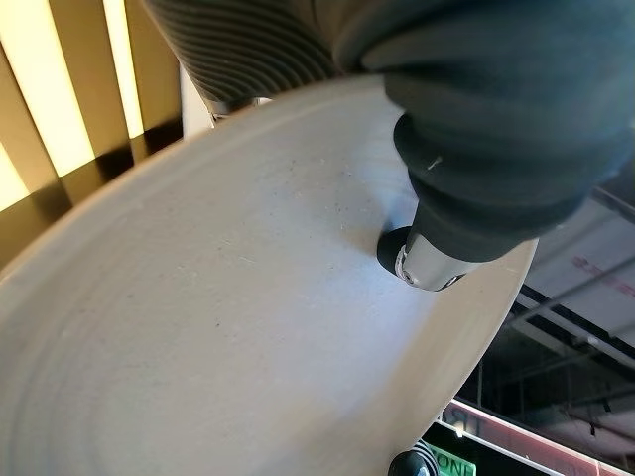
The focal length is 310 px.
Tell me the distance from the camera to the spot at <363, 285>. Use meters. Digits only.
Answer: 0.136
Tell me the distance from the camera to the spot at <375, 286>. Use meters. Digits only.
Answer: 0.140
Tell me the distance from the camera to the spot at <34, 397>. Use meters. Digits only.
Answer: 0.075
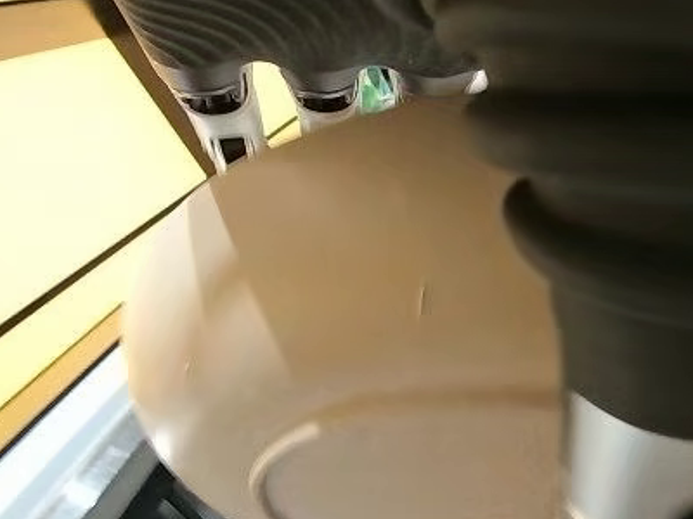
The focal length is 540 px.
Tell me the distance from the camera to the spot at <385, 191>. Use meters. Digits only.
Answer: 0.102
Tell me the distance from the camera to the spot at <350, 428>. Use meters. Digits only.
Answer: 0.116
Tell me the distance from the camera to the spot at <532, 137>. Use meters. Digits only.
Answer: 0.056
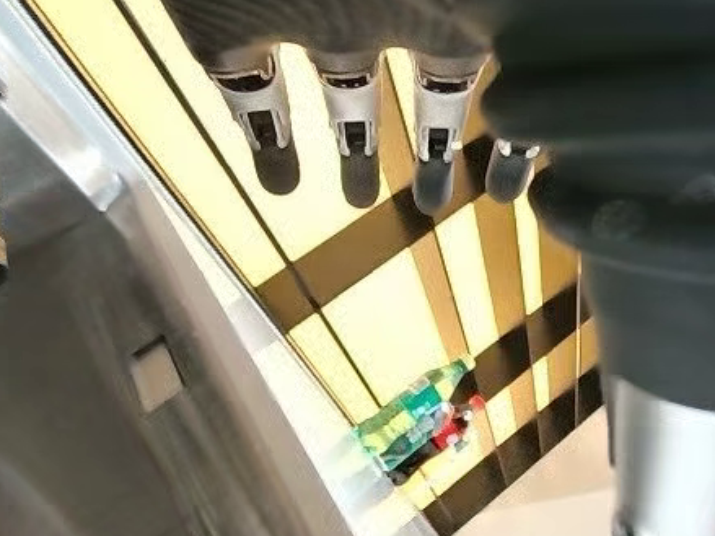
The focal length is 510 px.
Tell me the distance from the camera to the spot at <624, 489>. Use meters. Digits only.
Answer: 0.066
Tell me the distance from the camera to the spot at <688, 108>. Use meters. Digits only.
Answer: 0.044
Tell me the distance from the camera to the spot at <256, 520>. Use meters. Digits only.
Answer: 0.191
